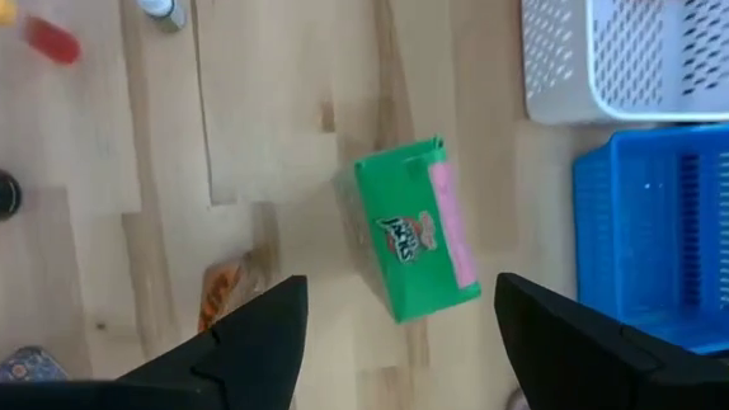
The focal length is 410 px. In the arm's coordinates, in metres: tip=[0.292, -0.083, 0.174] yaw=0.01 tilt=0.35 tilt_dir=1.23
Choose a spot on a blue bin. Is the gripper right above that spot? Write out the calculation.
Blue bin: pixel (669, 184)
Where the gripper would land: (379, 264)
Offset right in the picture ≈ 0.251 m
Offset up in the picture ≈ 0.044 m
Picture right, in the arm's axes = (cos(yaw), sin(yaw)) = (cos(0.01), sin(0.01)) = (1.000, 0.010)
Picture up, in the arm's axes = (-sin(yaw), cos(yaw)) = (-0.010, 1.000)
Move = offset right · picture right + offset up · picture up = 0.251 · (1.000, 0.010) + 0.044 · (-0.010, 1.000) = (0.251, 0.047) m
Target = tip + move = (0.292, -0.083) + (0.251, 0.047) = (0.543, -0.036) m
Distance to move = √(0.251² + 0.047²) = 0.255 m
Lined up (within 0.02 m)? 0.255 ≥ 0.02, so no
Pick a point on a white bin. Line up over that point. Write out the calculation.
White bin: pixel (652, 61)
Where the gripper would land: (379, 264)
Offset right in the picture ≈ 0.228 m
Offset up in the picture ≈ 0.139 m
Picture right, in the arm's axes = (cos(yaw), sin(yaw)) = (cos(0.01), sin(0.01)) = (1.000, 0.010)
Picture up, in the arm's axes = (-sin(yaw), cos(yaw)) = (-0.010, 1.000)
Move = offset right · picture right + offset up · picture up = 0.228 · (1.000, 0.010) + 0.139 · (-0.010, 1.000) = (0.227, 0.141) m
Target = tip + move = (0.292, -0.083) + (0.227, 0.141) = (0.519, 0.058) m
Distance to move = √(0.227² + 0.141²) = 0.267 m
Lined up already (within 0.02 m)? 0.267 ≥ 0.02, so no
